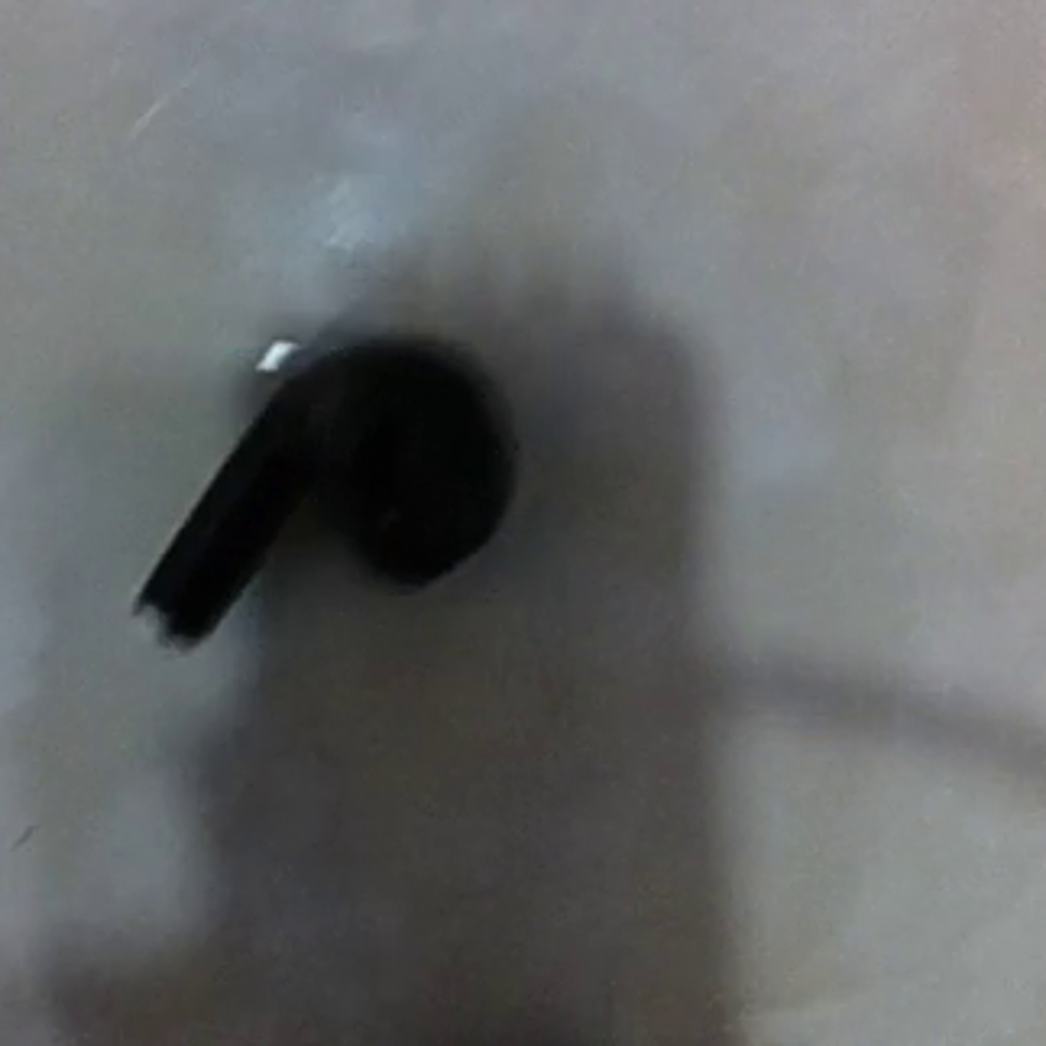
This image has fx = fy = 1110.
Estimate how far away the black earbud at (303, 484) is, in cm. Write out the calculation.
Actual size ≈ 2.5 cm
Edge pixels: (192, 513), (506, 433)
Apparent size = √((506 − 192)² + (513 − 433)²) = 324 px
Distance = focal length × actual size ÷ apparent size = 1110 × 2.5 ÷ 324 = 8.6 cm
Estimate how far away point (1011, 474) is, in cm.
9.1
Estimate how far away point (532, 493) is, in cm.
8.8
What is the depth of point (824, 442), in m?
0.09
